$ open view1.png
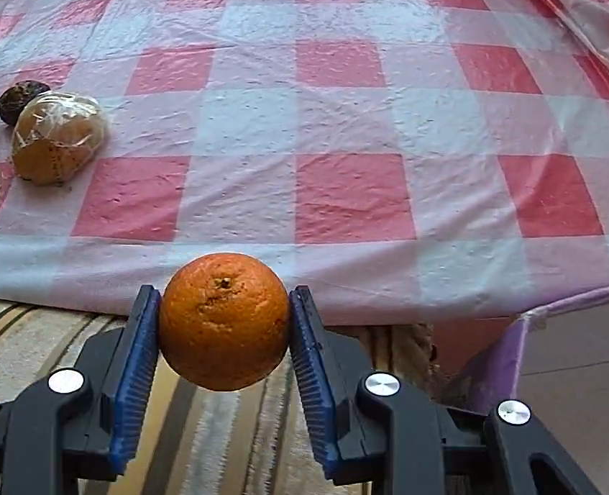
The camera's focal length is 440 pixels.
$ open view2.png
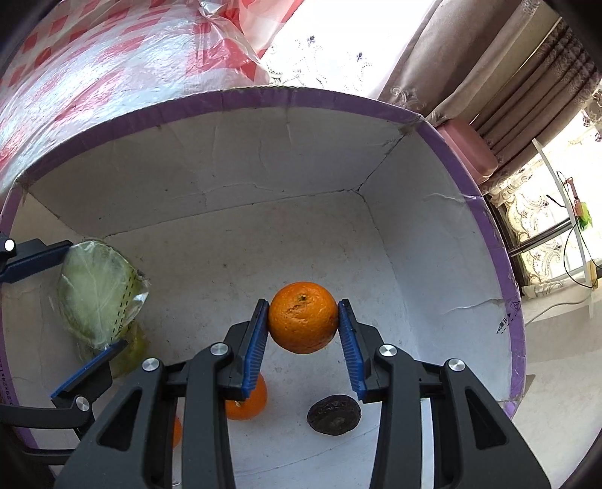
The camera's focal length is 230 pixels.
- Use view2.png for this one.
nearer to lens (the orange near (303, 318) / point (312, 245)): the orange near (303, 318)
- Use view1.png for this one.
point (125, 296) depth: 186 mm
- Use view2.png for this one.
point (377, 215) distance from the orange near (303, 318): 159 mm
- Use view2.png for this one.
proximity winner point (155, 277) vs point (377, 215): point (155, 277)
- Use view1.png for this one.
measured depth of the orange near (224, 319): 104 mm
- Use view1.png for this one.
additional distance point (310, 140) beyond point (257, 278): 123 mm
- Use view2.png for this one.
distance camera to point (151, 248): 169 mm
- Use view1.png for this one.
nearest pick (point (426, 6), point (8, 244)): point (8, 244)
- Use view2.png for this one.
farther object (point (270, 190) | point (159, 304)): point (270, 190)
